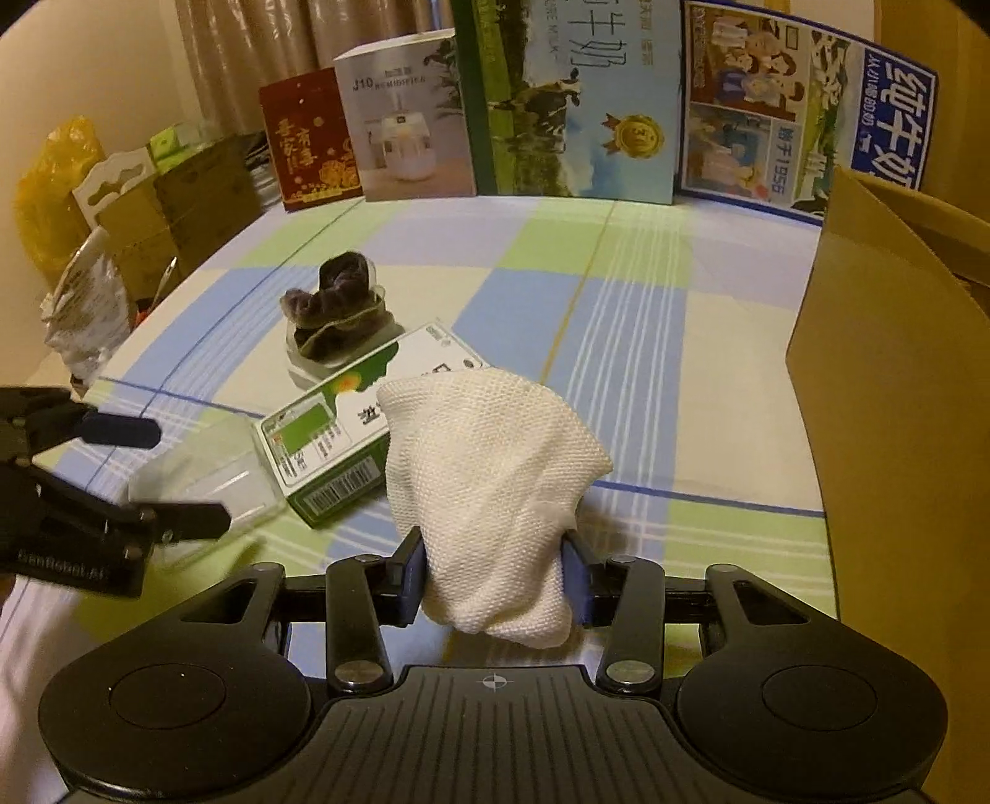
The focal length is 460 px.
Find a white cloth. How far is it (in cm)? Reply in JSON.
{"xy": [493, 462], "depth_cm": 12.0}
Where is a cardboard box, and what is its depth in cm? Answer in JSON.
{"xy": [888, 355], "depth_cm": 12.3}
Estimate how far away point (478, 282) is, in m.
0.323
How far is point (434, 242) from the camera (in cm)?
37.7
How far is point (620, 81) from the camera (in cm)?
31.2
